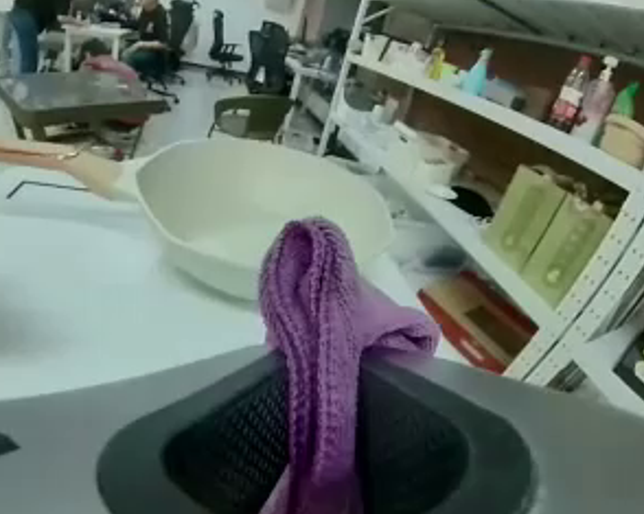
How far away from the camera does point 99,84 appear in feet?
4.203

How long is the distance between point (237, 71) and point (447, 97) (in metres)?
5.050

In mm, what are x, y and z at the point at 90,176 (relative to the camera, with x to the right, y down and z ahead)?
(-237, -73, 291)

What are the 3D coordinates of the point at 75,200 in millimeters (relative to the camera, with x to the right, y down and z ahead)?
(-339, -64, 391)

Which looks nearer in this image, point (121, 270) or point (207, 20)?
point (121, 270)

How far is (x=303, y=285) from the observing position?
0.343 ft

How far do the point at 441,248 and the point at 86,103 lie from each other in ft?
5.574

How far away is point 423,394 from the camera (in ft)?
0.255

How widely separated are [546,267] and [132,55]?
3353 mm

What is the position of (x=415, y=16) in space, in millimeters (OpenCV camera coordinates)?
(724, -1794, 2029)

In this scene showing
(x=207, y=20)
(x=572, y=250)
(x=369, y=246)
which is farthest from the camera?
(x=207, y=20)

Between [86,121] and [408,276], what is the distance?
151.0 centimetres

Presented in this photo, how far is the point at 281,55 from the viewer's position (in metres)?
2.998

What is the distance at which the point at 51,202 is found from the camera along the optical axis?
371mm

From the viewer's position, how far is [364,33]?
1805 mm

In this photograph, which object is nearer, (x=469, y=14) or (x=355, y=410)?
(x=355, y=410)

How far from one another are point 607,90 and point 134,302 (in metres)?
1.159

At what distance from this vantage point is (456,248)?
62.73 inches

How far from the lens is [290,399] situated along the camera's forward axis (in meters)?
0.098

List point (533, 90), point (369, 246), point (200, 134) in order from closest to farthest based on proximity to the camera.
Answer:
point (369, 246) < point (533, 90) < point (200, 134)

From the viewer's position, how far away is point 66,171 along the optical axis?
11.14 inches

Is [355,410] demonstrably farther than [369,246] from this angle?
No

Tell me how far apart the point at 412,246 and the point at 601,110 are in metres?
0.987
